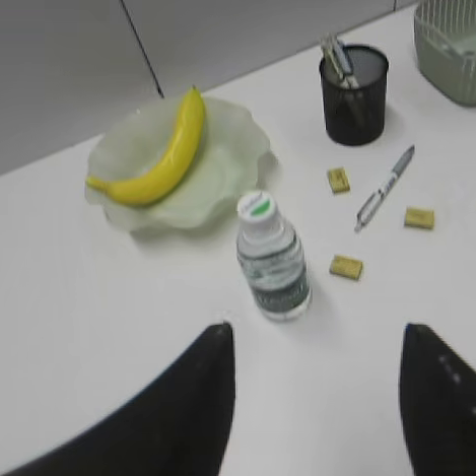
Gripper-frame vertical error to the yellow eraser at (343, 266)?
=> 15.5 cm down
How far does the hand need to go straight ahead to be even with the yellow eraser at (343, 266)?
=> approx. 37.9 cm
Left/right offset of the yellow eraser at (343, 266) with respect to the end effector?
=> 3.6 cm to the right
